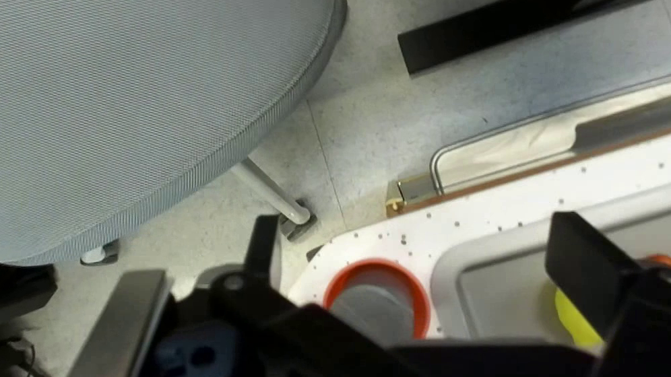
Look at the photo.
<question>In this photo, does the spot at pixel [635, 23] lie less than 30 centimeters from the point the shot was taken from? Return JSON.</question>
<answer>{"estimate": false}</answer>
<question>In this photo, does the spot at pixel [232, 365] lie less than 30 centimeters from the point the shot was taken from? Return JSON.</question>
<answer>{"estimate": true}</answer>
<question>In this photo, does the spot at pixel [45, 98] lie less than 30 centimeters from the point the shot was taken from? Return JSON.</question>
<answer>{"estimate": false}</answer>
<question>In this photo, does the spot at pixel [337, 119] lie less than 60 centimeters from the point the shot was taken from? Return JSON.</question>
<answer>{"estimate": false}</answer>
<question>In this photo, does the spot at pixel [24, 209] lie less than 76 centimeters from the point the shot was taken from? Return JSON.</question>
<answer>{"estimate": true}</answer>
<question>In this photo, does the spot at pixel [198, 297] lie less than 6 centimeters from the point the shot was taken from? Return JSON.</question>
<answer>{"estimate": false}</answer>
